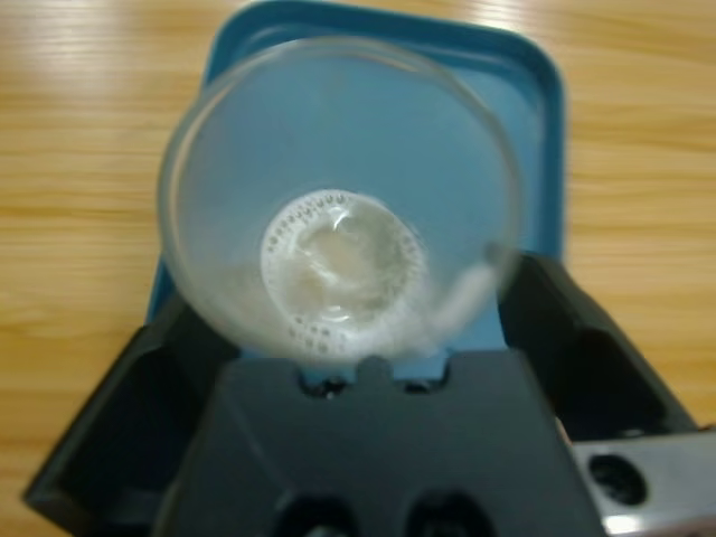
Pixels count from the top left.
How far is the spot at pixel <65, 450> from me, looking through this camera in centimetres? Number only.
5.5

Tell me the distance between the camera and the spot at pixel <77, 371>. Give it in centimetres. Number only.
13.8

Would you say the spot at pixel <31, 518> or the spot at pixel <307, 27> is farther from the camera?
spot at pixel <307, 27>

Quick one: depth of the spot at pixel <501, 340> in centimetres? Number only.
14.8

How far is the spot at pixel <468, 333> from me, looking through this camera in centimetres? Number only.
14.8

